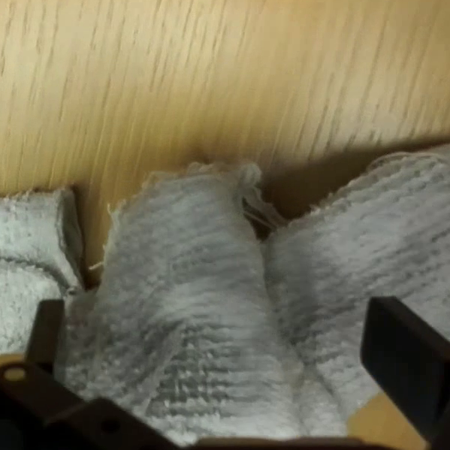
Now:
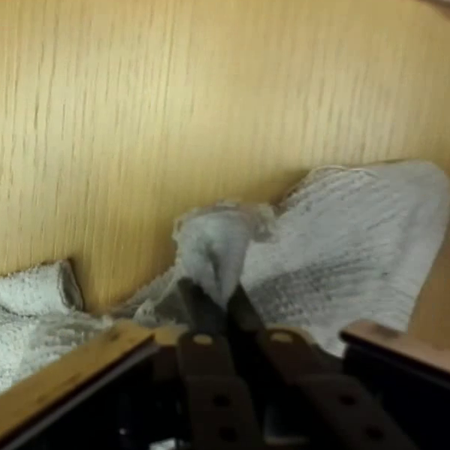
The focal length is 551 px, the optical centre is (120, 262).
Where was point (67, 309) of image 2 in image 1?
[62, 255]
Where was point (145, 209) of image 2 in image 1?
[180, 132]
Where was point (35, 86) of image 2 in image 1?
out of view
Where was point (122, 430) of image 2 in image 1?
on the gripper
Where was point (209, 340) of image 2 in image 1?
on the gripper
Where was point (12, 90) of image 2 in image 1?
out of view
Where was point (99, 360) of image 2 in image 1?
on the gripper
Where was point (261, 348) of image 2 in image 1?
on the gripper
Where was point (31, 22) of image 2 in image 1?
out of view
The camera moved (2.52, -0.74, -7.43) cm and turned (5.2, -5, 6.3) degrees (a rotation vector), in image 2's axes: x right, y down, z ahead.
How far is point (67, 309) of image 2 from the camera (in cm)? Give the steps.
Same point in image 1: (62, 255)
Lens distortion: small
Without the rotation = (62, 255) rotated by (-5.2, 5, -6.3) degrees = (112, 309)
Parallax in x = 112 - 67 = 45 px
Pixels from centre = 112 - 120 = -8 px
Depth = (focal length · move right - pixels from centre · move ahead) / parallax = (551 · 2.52 - (-8) · (-7.43)) / 45 = (1388.52 - 59.44) / 45 = 1329.08 / 45 = 29.5 cm
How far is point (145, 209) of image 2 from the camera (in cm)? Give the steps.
Same point in image 1: (180, 132)
Lens distortion: small
Without the rotation = (180, 132) rotated by (-5.2, 5, -6.3) degrees = (216, 174)
Parallax in x = 216 - 145 = 71 px
Pixels from centre = 216 - 120 = 96 px
Depth = (focal length · move right - pixels from centre · move ahead) / parallax = (551 · 2.52 - 96 · (-7.43)) / 71 = (1388.52 - (-713.28)) / 71 = 2101.8 / 71 = 29.6 cm
